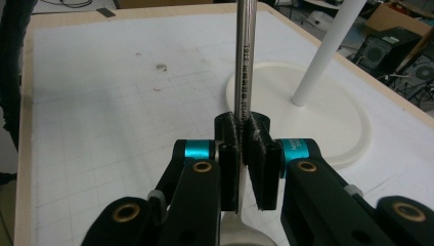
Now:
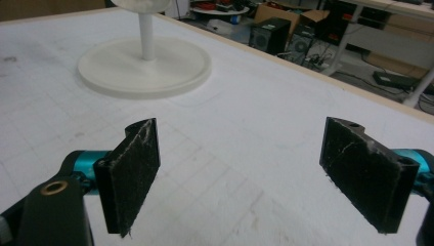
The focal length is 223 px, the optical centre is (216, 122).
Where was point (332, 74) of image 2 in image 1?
out of view
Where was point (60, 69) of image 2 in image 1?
[205, 92]
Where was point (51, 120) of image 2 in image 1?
hidden
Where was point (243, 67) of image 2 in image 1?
[405, 140]
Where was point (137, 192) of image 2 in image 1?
on the gripper
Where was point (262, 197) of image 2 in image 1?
out of view
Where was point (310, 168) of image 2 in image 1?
out of view
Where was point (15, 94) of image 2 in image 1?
[169, 121]
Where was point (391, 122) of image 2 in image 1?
out of view
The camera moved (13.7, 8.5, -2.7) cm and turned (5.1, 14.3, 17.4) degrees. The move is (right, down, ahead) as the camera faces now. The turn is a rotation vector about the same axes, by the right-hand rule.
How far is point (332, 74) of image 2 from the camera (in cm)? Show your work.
Match in image 1: out of view, so can't triangulate
Estimated depth: about 191.8 cm
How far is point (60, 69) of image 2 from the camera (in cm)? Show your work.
Match in image 1: (205, 92)
Lens distortion: small
Without the rotation = (205, 92) rotated by (-5.1, -14.3, -17.4) degrees = (142, 124)
Shift in x = 142 - 60 = 82 px
Pixels from centre = 142 - 216 = -74 px
Depth = (focal length * move right - pixels from centre * move ahead) / shift = (223 * 13.7 - (-74) * (-2.7)) / 82 = (3055.1 - 199.8) / 82 = 2855.3 / 82 = 34.8 cm
